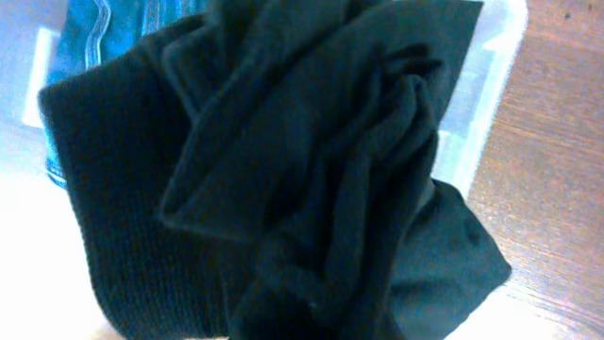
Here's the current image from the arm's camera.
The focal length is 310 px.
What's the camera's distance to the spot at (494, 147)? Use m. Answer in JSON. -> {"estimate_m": 0.326}
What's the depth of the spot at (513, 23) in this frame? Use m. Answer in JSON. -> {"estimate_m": 0.189}
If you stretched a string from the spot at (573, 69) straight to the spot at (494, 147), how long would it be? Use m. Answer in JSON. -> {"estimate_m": 0.109}
